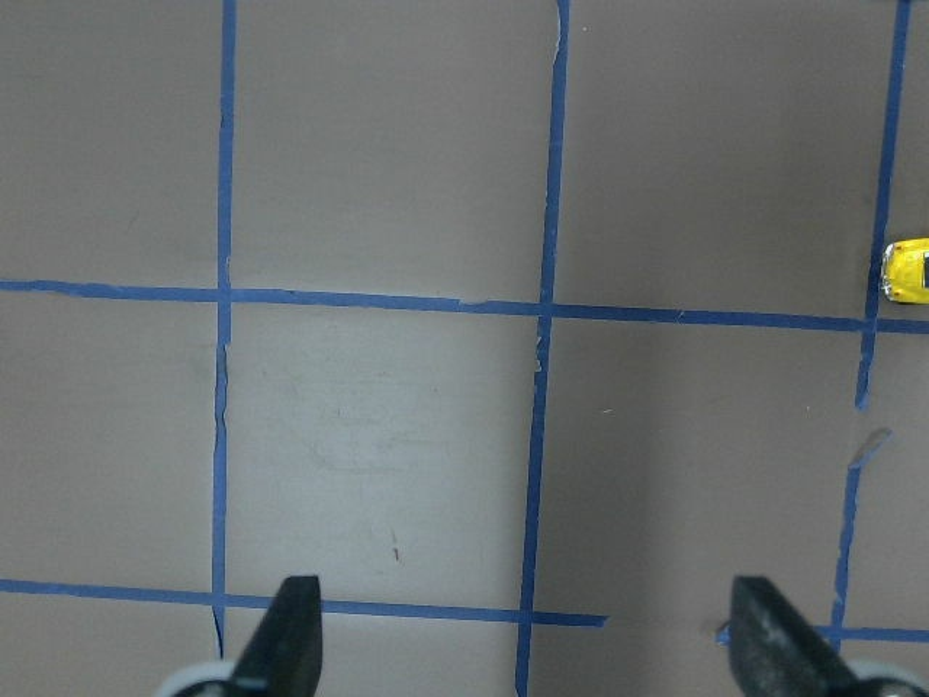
Input: How far is it from the fingertips to the car? Answer in millimetres.
Output: 444
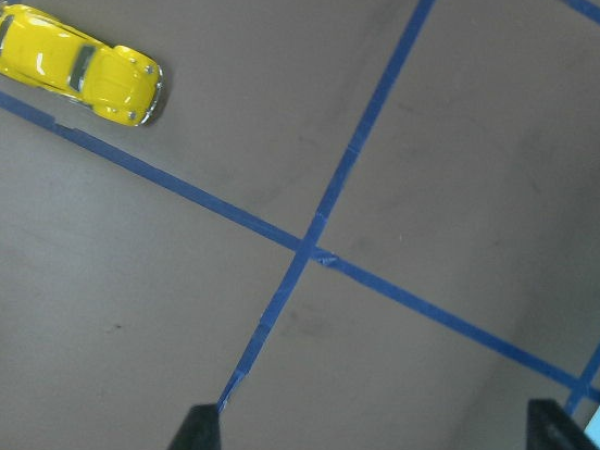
Input: How far is it from the fingertips to the car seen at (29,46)? Answer in millimetres.
Output: 297
